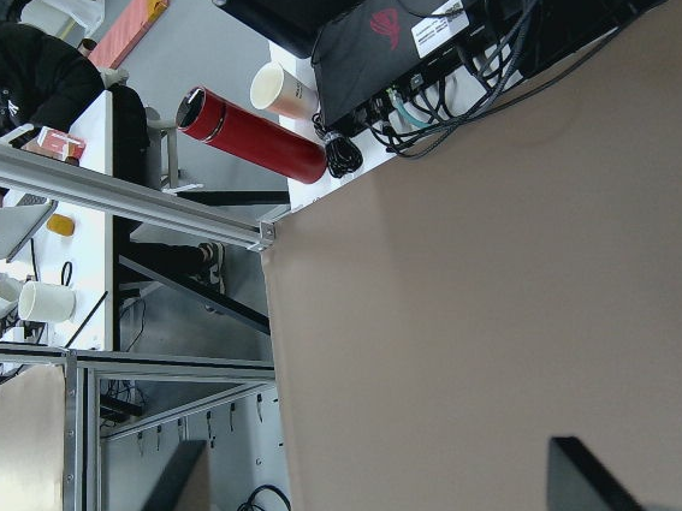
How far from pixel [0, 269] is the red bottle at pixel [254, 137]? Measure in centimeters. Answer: about 142.7 centimeters
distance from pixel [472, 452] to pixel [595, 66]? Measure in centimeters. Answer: about 39.6 centimeters
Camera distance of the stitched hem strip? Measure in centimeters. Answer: I don't see the stitched hem strip anywhere in the frame.
